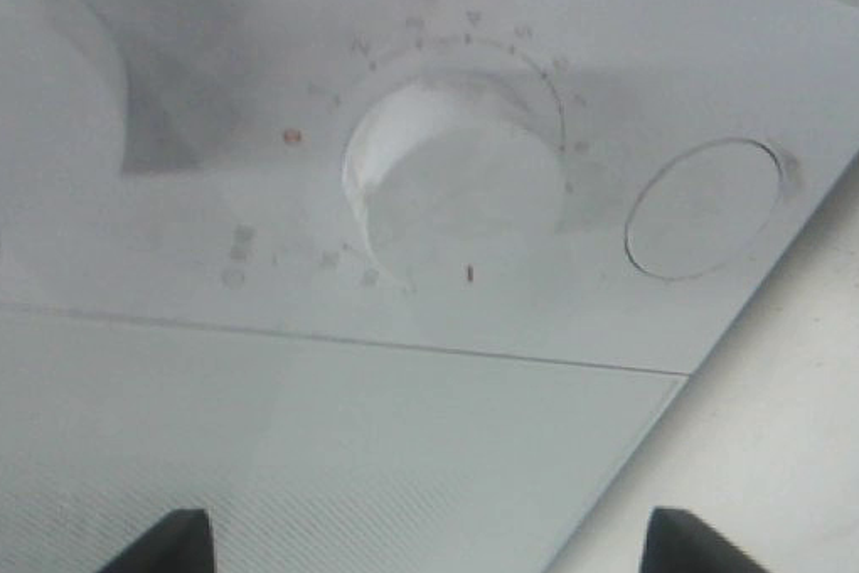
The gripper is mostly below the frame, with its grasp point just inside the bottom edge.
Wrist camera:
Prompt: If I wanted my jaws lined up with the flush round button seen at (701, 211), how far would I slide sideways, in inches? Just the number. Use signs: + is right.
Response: 2.4

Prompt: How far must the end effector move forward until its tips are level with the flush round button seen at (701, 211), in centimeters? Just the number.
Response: 7.8

